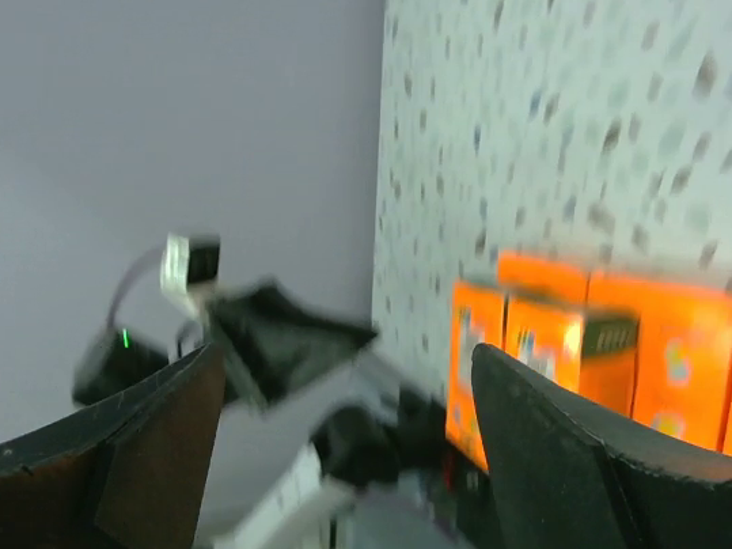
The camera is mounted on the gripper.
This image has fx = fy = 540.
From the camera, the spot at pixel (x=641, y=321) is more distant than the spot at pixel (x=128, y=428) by 26.2 centimeters.
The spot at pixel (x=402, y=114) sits 74.5 centimeters from the camera.
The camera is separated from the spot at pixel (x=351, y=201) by 84.5 centimeters.
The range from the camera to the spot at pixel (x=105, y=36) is 69.5 centimeters.
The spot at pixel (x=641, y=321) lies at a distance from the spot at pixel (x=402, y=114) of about 48.7 centimeters.
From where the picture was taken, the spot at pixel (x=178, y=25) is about 72.3 centimeters away.
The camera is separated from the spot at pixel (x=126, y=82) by 71.2 centimeters.
